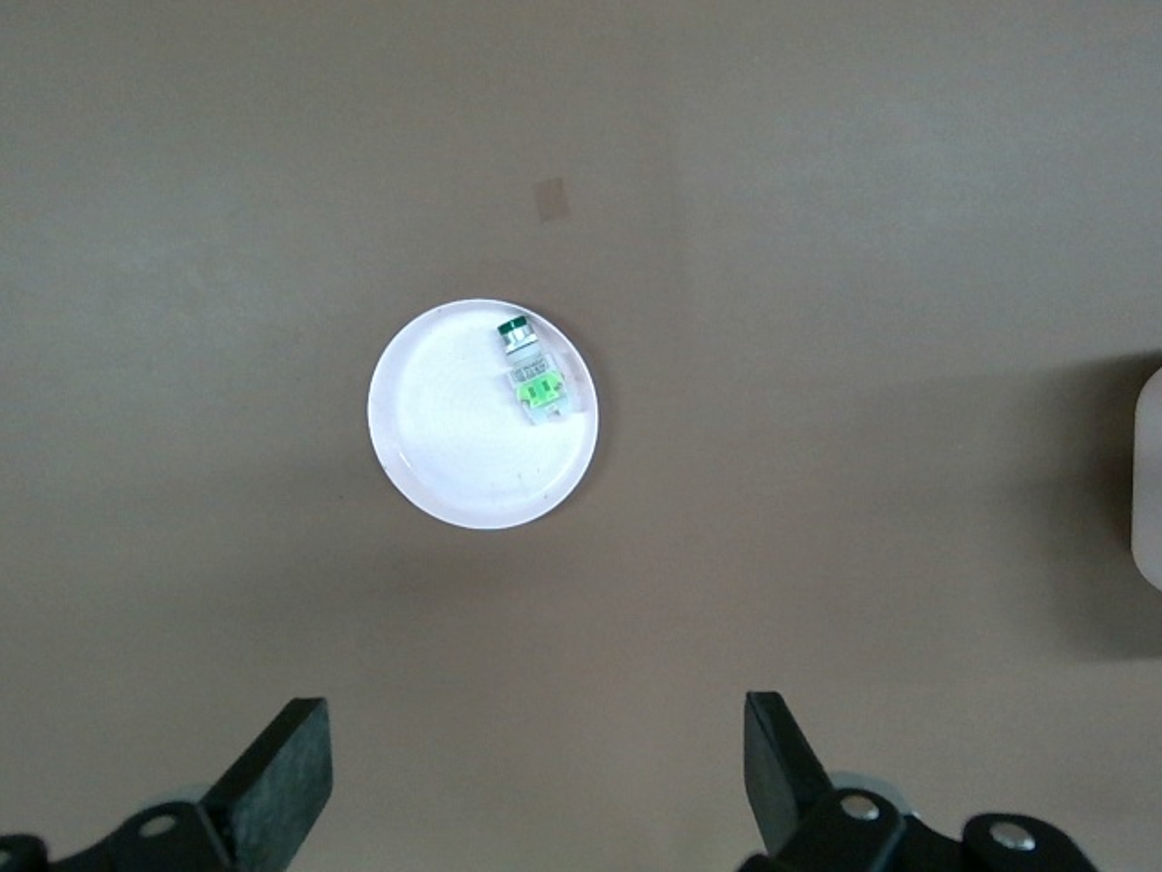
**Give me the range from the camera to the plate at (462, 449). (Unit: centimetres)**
58.1 cm

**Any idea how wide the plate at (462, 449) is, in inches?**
7.3 in

